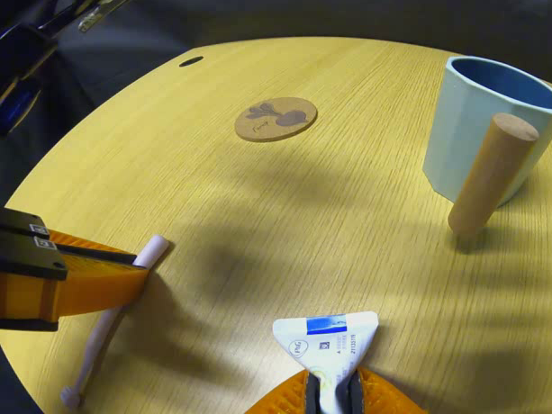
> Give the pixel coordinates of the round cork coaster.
(276, 120)
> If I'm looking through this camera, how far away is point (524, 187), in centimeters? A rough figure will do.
18 centimetres
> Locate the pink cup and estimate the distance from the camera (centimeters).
can't see any pink cup
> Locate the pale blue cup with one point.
(480, 122)
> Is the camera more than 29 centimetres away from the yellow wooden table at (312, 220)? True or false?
false
